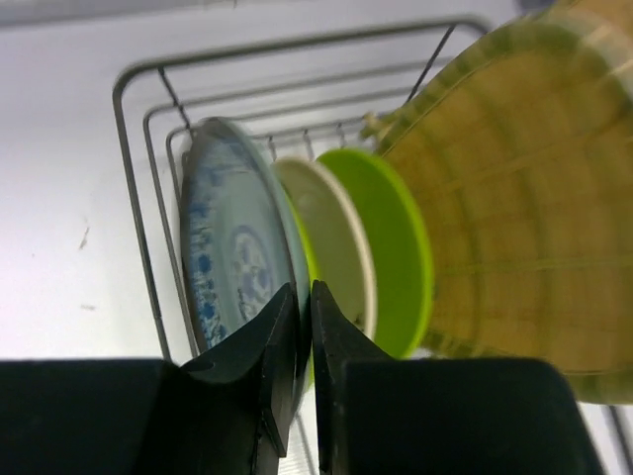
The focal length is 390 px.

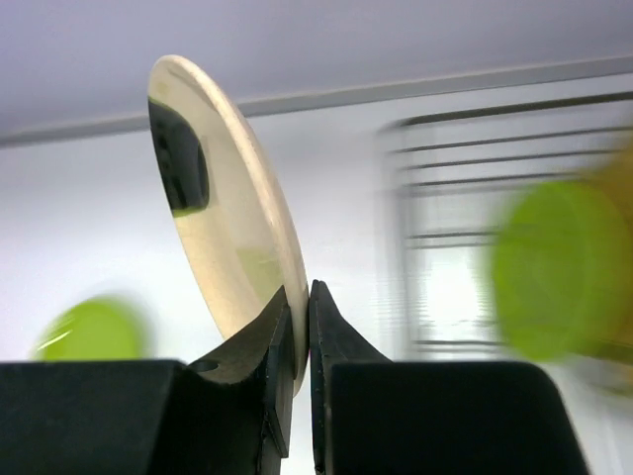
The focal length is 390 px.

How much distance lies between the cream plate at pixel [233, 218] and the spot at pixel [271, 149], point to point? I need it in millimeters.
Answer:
349 millimetres
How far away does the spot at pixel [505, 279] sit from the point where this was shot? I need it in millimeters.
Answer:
390 millimetres
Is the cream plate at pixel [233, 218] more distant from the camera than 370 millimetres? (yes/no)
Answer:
no
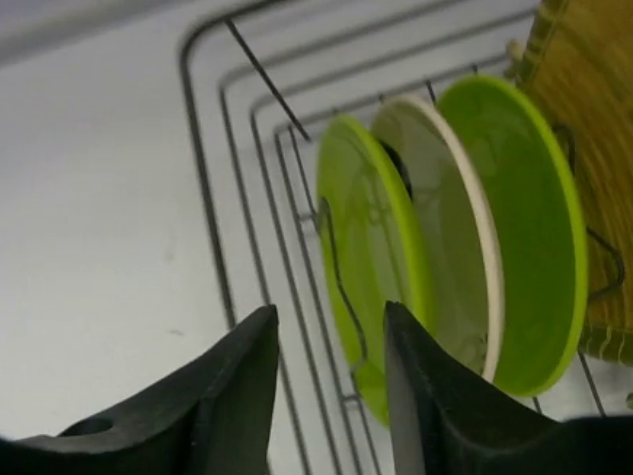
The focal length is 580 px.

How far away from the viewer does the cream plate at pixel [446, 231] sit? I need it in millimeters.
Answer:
229 millimetres
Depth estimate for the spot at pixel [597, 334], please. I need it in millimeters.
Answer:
264 millimetres
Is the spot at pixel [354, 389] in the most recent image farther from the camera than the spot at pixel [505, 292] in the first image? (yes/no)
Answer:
yes
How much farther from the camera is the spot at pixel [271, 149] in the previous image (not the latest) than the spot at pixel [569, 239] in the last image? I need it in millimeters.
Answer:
323 millimetres
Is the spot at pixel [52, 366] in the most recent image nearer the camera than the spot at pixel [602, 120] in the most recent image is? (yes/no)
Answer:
no
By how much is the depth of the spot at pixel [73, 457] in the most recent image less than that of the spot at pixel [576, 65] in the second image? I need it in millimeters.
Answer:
421 millimetres
